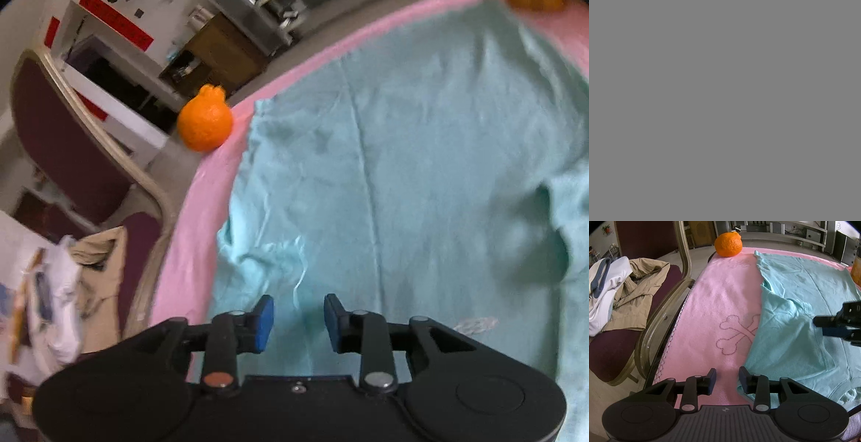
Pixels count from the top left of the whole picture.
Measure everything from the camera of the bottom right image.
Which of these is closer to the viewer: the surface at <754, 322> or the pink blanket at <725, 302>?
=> the surface at <754, 322>
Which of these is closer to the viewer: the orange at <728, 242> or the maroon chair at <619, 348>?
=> the maroon chair
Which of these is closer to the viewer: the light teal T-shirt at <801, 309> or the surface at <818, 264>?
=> the light teal T-shirt at <801, 309>
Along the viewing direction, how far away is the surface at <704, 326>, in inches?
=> 8.3 inches
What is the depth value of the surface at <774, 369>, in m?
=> 0.150 metres
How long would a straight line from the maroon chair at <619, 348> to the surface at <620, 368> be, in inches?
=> 1.4 inches
